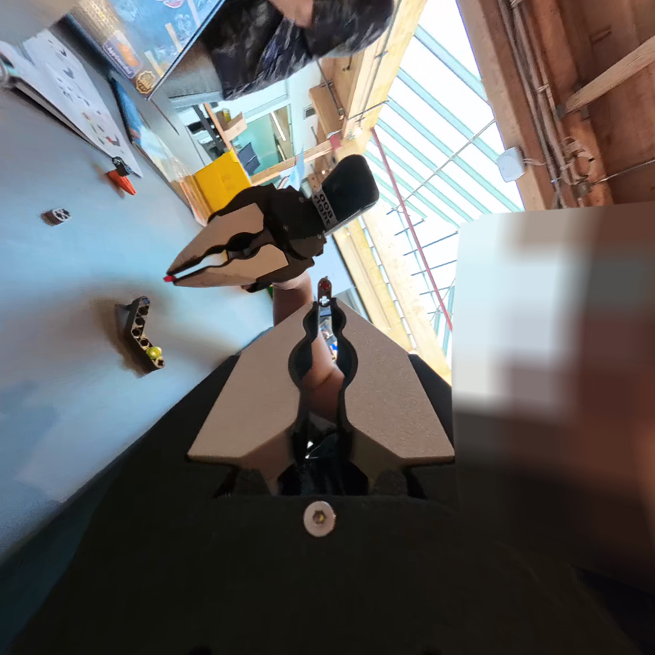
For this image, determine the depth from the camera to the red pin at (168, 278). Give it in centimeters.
21.0 centimeters
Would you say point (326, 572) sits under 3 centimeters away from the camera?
No
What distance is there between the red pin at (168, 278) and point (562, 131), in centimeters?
317.9 centimeters
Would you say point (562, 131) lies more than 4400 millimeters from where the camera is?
No
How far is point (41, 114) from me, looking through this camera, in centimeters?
19.6 centimeters
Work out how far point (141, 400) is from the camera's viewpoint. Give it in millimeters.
162 millimeters
